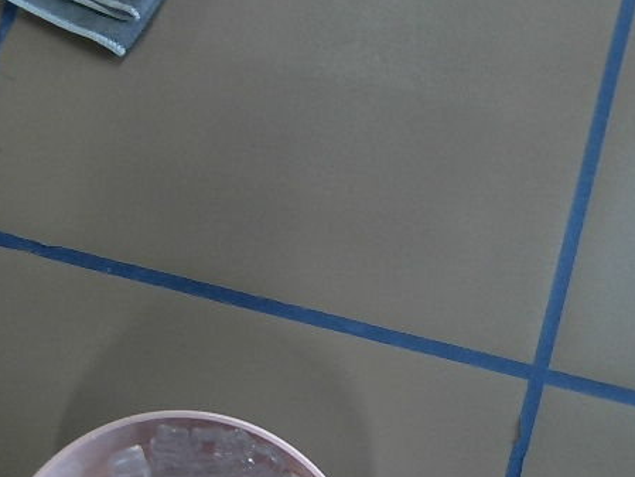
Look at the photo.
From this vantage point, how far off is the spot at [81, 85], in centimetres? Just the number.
44.1

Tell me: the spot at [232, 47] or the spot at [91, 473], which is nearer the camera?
spot at [91, 473]

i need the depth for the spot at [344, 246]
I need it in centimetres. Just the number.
43.3

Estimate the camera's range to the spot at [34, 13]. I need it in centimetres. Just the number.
43.6

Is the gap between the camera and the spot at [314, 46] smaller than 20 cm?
No

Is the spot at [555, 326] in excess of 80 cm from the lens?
No

